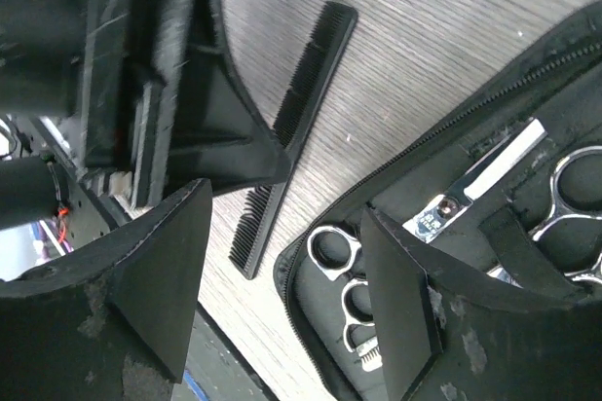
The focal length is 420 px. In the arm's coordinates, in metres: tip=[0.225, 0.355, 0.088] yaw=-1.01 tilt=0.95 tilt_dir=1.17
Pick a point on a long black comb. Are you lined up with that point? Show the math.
Long black comb: at (324, 48)
Where the gripper would land if it went straight down: (367, 188)
Gap right in the image ≈ -0.029 m
Gap up in the image ≈ 0.067 m
Image right, in the arm's axes = (cos(yaw), sin(yaw)) = (cos(-1.01), sin(-1.01)) = (0.532, -0.847)
Image up, in the arm's axes = (-sin(yaw), cos(yaw)) = (0.847, 0.532)
Move = gap right × image right + gap up × image up = -0.029 × (0.532, -0.847) + 0.067 × (0.847, 0.532) = (0.041, 0.060) m
Goal = tip + move = (0.225, 0.355) + (0.041, 0.060) = (0.266, 0.415) m
Distance to move = √(0.041² + 0.060²) = 0.073 m
Lined up (within 0.02 m)? 0.073 ≥ 0.02, so no
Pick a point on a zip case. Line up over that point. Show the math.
Zip case: at (600, 84)
Where the gripper would land if it went straight down: (367, 188)
Gap right in the image ≈ 0.085 m
Gap up in the image ≈ 0.047 m
Image right, in the arm's axes = (cos(yaw), sin(yaw)) = (cos(-1.01), sin(-1.01)) = (0.532, -0.847)
Image up, in the arm's axes = (-sin(yaw), cos(yaw)) = (0.847, 0.532)
Move = gap right × image right + gap up × image up = 0.085 × (0.532, -0.847) + 0.047 × (0.847, 0.532) = (0.085, -0.047) m
Goal = tip + move = (0.225, 0.355) + (0.085, -0.047) = (0.310, 0.308) m
Distance to move = √(0.085² + (-0.047)²) = 0.097 m
Lined up before moving (within 0.02 m)? 0.097 ≥ 0.02, so no
